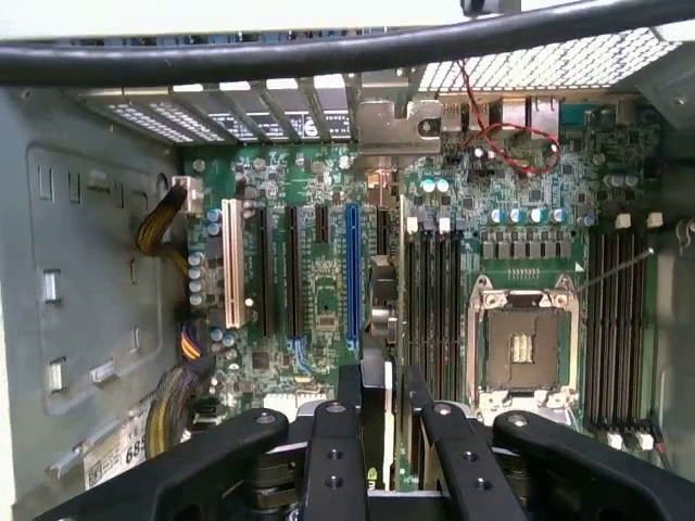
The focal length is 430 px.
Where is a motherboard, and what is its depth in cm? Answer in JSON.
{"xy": [474, 263], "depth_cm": 29.0}
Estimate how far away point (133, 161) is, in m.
0.242
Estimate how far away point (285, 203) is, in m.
0.293
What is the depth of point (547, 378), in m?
0.293
